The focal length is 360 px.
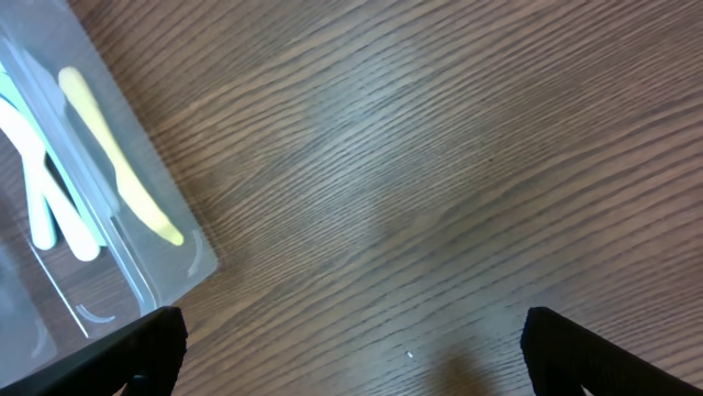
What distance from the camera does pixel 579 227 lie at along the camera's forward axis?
0.808 ft

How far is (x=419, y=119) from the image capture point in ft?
0.846

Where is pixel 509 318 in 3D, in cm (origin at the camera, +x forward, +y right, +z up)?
(26.1, 11.9, -9.0)

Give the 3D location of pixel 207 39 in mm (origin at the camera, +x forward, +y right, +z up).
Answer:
(280, -112, 124)

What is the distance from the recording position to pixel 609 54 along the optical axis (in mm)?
232

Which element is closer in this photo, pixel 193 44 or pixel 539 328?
pixel 539 328

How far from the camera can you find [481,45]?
245 mm

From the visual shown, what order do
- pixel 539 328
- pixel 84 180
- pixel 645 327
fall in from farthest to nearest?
pixel 84 180 → pixel 645 327 → pixel 539 328

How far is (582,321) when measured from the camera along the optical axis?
25.2 cm

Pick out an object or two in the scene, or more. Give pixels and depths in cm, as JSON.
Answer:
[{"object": "knife container", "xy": [165, 264], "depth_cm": 30.1}, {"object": "yellow knife", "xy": [115, 165], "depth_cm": 29.1}]

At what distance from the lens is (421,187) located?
26.3cm

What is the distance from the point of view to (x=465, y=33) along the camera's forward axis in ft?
0.807

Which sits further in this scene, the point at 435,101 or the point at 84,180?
the point at 84,180

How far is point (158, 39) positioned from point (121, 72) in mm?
44

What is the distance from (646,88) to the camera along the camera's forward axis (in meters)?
0.230

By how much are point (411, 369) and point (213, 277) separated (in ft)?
0.586

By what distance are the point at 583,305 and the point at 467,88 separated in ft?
0.572

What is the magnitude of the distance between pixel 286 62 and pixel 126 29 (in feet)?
0.464
